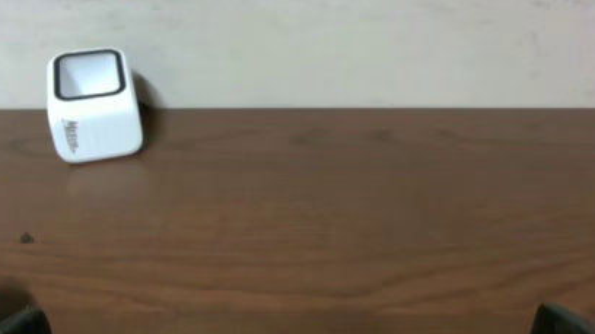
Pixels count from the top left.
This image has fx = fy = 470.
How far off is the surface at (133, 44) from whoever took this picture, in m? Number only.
0.572
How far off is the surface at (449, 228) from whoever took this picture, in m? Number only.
0.395
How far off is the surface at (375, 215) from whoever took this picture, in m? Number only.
0.411
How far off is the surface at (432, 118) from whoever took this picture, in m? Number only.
0.580
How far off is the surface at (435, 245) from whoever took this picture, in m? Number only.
0.376
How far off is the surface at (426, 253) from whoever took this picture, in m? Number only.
0.369
